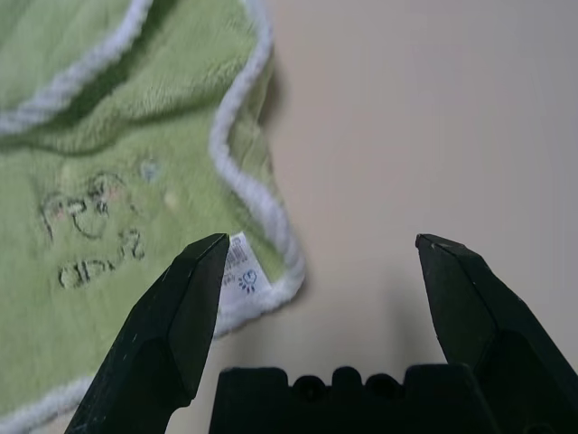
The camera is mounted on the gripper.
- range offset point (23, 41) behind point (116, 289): 0.03 metres.
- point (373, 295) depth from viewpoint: 0.19 metres.
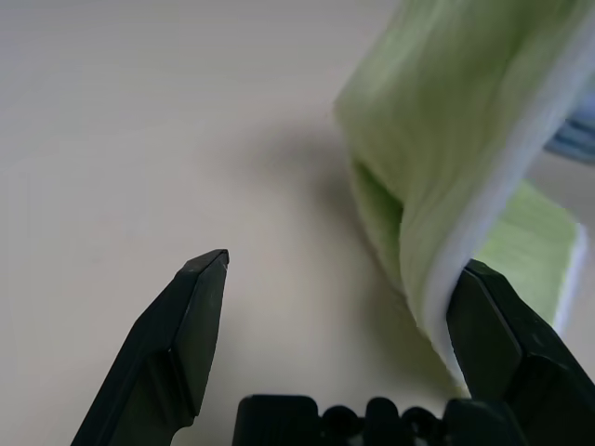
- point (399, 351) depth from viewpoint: 0.18 metres.
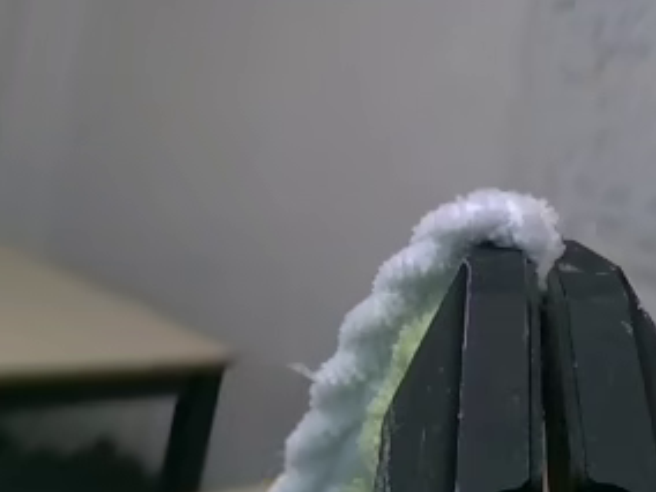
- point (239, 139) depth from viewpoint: 1.68 metres.
